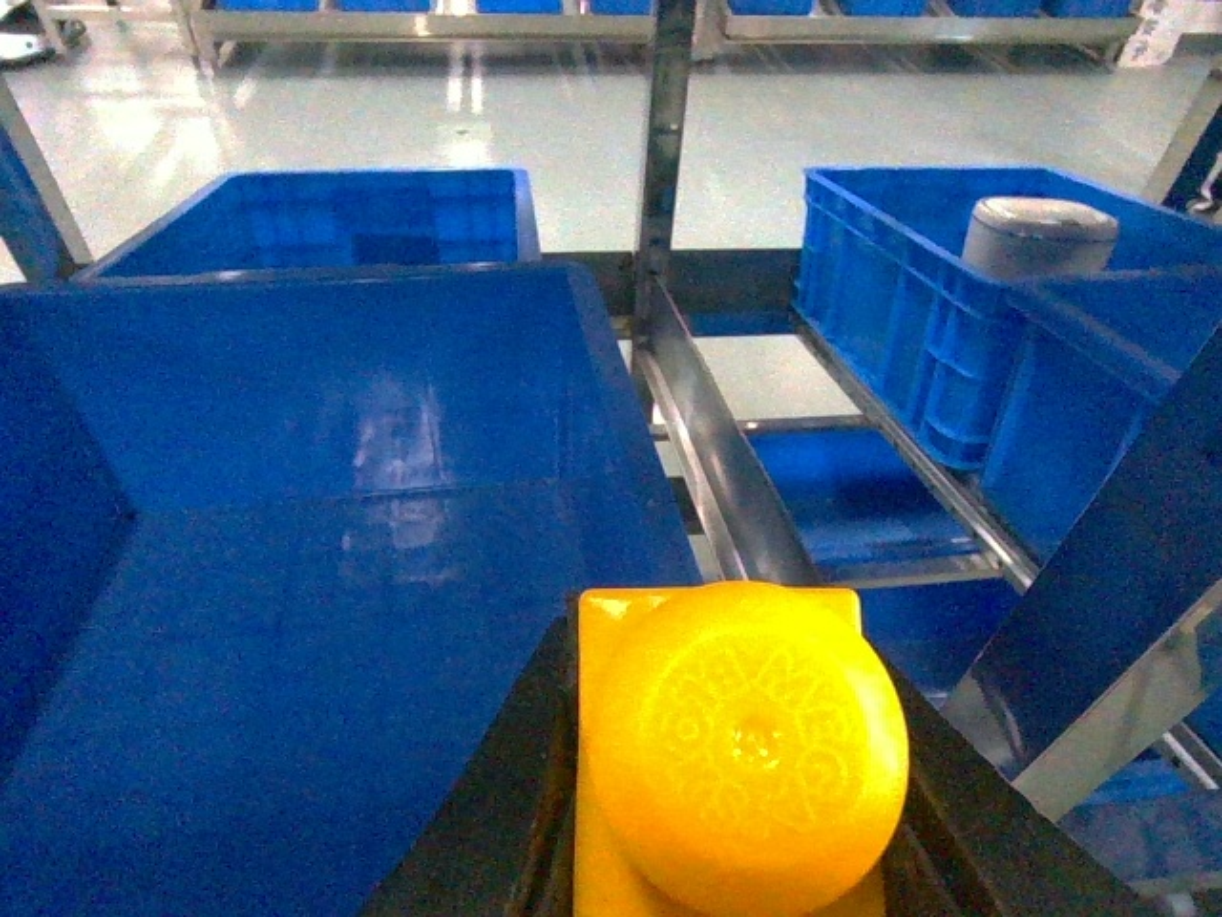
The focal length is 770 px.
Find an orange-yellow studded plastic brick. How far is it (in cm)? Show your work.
Position in the image: (745, 755)
Opposite edges: (579, 749), (905, 749)
Size in pixels = 905 - 579 = 326 px
Physical size ≈ 2.8 cm
Distance = focal length · physical size / size in pixels = 770 · 2.8 / 326 = 6.6 cm
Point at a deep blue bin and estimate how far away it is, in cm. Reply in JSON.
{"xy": [252, 220], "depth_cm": 86.3}
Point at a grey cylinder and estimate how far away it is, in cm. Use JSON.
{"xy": [1020, 237], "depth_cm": 78.9}
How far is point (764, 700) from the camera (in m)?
0.065
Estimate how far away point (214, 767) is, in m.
0.396
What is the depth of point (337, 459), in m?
0.547
